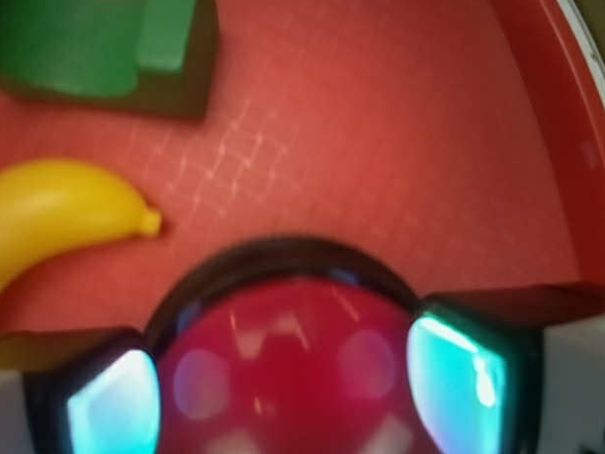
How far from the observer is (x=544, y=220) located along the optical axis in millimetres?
112

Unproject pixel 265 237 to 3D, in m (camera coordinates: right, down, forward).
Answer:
(-0.011, 0.003, 0.097)

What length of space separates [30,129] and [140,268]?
0.054m

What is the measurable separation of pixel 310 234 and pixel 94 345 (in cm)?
6.3

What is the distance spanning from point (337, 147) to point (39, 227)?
0.272 ft

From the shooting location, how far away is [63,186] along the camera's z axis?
0.072 metres

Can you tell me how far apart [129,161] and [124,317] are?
0.047m

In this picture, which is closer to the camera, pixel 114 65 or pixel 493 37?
pixel 114 65

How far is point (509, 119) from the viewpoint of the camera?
0.110m

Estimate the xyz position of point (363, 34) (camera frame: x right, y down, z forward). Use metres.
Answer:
(0.019, -0.061, 0.102)

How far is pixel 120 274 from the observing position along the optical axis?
0.304ft

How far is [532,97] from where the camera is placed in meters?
0.110

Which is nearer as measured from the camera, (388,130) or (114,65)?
(114,65)

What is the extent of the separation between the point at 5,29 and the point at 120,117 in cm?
3.5

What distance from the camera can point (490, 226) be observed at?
0.109 m

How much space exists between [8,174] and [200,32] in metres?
0.057

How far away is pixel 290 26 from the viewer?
0.324 ft

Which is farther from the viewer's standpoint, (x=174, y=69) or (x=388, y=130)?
(x=388, y=130)

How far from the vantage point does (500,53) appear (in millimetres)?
110

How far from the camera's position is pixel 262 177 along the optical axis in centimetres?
9.8

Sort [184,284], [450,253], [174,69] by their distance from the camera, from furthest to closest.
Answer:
1. [450,253]
2. [184,284]
3. [174,69]

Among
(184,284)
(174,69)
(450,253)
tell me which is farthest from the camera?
(450,253)

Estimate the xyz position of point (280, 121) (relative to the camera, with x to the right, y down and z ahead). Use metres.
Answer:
(-0.007, -0.032, 0.099)
